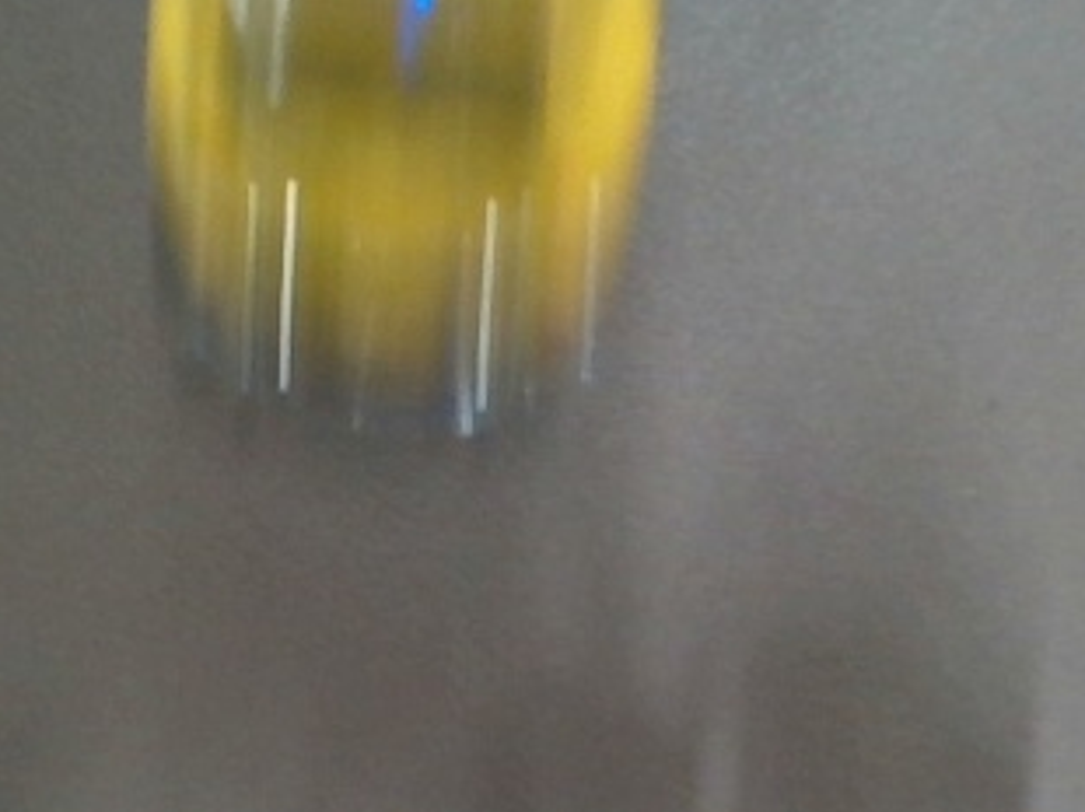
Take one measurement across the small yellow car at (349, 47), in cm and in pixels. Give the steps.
Physical size ≈ 4.7 cm
Endpoints: (152, 36), (655, 66)
Apparent size = √((655 − 152)² + (66 − 36)²) = 504 px
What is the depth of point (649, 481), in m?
0.139
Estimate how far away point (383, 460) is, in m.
0.139
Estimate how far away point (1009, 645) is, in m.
0.141
